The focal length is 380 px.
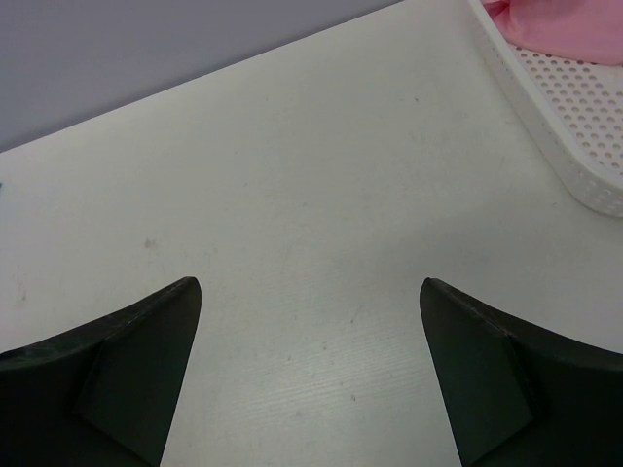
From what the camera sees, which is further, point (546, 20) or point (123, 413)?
point (546, 20)

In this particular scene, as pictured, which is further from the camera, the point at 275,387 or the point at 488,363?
the point at 275,387

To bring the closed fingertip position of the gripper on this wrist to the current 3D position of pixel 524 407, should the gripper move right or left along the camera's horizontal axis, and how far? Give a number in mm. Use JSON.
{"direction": "right", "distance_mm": 45}

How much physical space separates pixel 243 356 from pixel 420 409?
0.559 ft

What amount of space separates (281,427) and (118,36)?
51.1 centimetres

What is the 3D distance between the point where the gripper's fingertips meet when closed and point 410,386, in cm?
22.6

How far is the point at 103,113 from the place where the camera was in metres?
0.61

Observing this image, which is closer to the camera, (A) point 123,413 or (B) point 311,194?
(A) point 123,413

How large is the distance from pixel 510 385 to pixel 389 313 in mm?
280

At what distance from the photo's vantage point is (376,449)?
0.31 m

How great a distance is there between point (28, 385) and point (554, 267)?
371mm

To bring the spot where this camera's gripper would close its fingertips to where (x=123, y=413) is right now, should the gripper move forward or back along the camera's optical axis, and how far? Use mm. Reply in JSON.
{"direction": "back", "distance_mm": 59}

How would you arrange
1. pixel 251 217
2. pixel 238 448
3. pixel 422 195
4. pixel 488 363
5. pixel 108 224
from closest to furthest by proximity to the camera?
pixel 488 363, pixel 238 448, pixel 422 195, pixel 251 217, pixel 108 224

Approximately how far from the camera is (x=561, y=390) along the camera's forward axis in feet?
0.20

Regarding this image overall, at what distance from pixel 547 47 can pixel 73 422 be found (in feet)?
1.65

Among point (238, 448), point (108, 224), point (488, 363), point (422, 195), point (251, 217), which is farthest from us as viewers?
point (108, 224)

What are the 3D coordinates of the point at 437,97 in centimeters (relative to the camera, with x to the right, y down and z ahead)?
(14.6, -15.3, 43.5)

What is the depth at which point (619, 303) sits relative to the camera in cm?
30.4

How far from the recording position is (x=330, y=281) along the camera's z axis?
38.3cm

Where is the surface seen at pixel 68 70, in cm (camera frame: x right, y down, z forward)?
(-33.7, -22.6, 52.9)

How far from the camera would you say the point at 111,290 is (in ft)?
1.51

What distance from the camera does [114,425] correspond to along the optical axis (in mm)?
87

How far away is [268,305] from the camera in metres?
0.39

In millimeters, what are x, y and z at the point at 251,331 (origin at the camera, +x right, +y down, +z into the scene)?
(-58, 100, 387)

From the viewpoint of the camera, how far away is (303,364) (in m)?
0.36

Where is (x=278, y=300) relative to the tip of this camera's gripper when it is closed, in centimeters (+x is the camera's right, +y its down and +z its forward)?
(-2.8, 5.1, 24.3)

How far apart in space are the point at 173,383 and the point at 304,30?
534 mm
